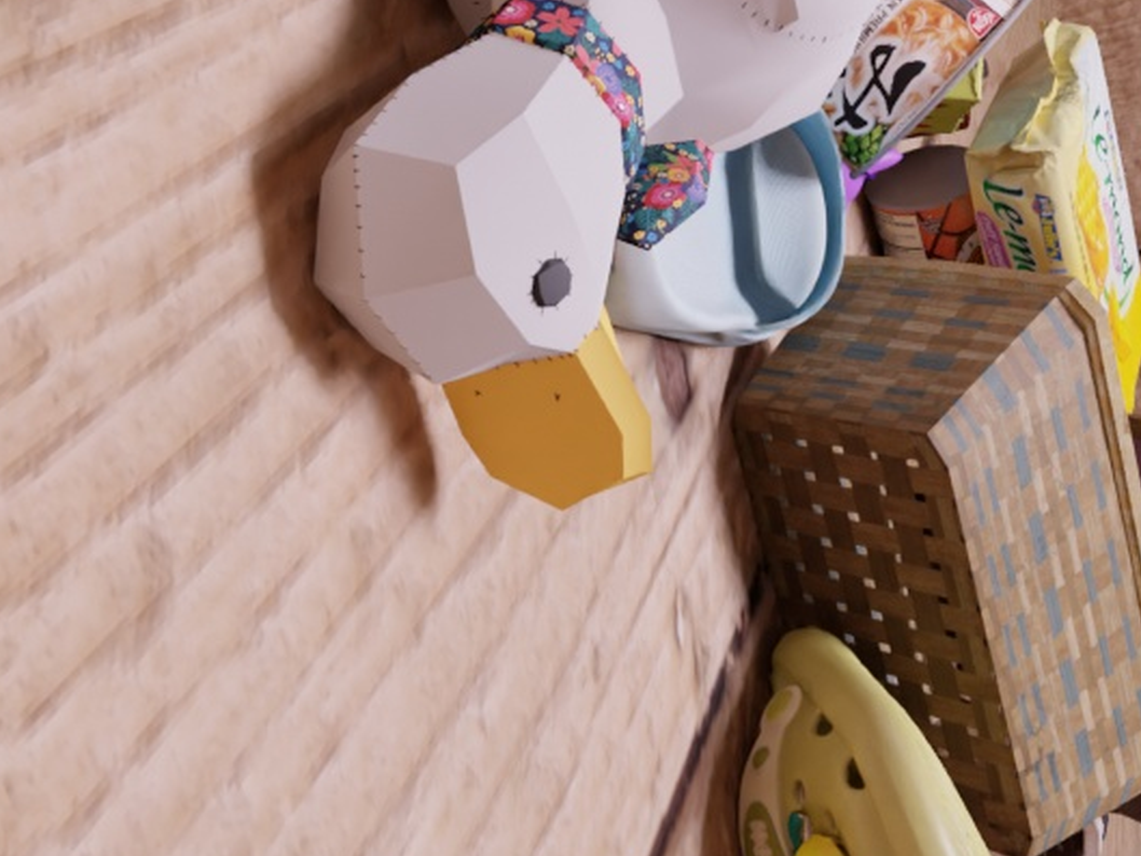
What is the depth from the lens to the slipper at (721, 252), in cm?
76.2
